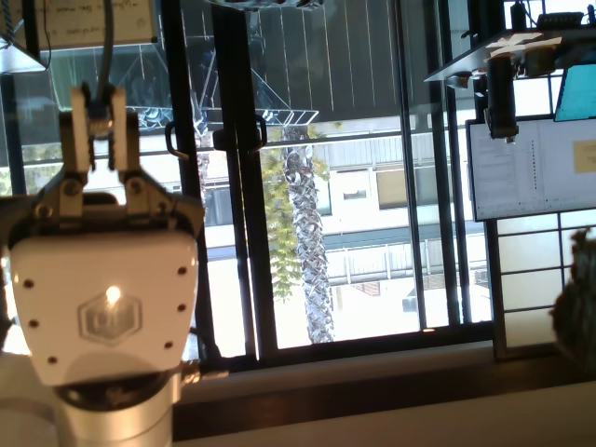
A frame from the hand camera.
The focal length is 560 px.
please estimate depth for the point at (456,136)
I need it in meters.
2.602 m.

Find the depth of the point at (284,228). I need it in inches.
109.5 in.

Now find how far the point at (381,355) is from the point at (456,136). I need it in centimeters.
107.2 cm.

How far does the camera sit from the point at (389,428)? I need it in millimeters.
2448 mm.

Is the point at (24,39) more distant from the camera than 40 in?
Yes.

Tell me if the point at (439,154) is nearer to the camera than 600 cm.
Yes.

